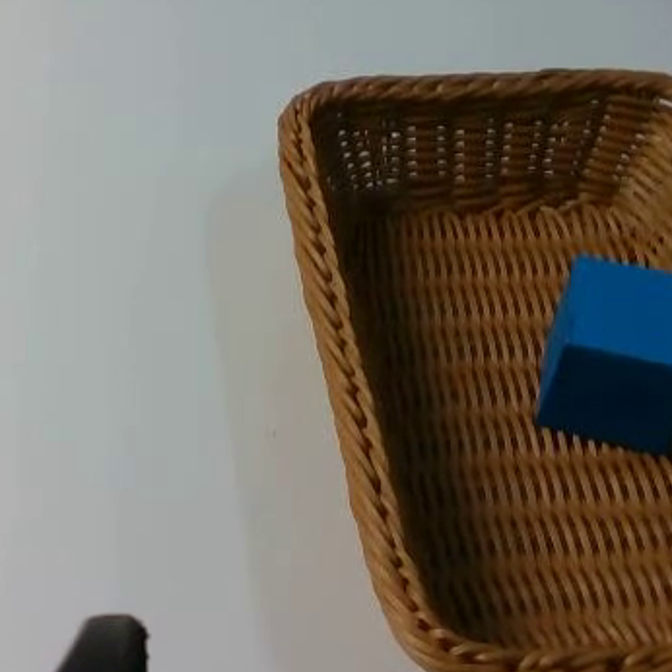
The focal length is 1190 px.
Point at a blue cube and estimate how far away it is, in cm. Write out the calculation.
Pixel: (622, 356)
Edge pixels: (607, 441), (642, 268)
Size in the image = √((642 - 607)² + (441 - 268)²) = 177 px
True size ≈ 6.9 cm
Depth = focal length × true size / size in the image = 1190 × 6.9 / 177 = 46.4 cm
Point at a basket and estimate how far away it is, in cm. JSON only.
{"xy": [554, 570], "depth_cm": 43.9}
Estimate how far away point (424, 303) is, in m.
0.527
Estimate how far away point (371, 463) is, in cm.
40.2
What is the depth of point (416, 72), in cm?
65.3
